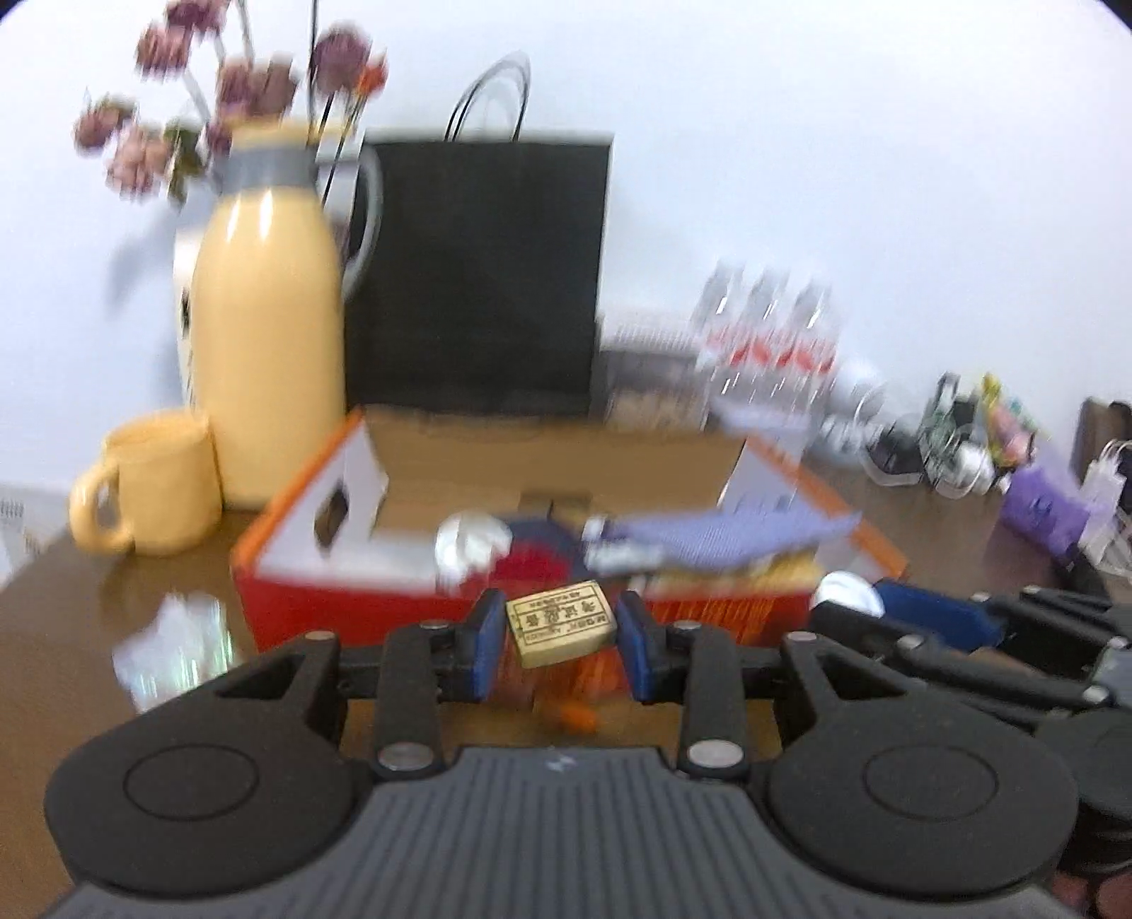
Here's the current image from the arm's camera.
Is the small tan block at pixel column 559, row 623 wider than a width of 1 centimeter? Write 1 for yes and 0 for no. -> 1
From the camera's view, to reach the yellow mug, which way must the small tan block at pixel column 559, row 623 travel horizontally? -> left
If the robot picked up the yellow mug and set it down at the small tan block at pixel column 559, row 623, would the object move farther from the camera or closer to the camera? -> closer
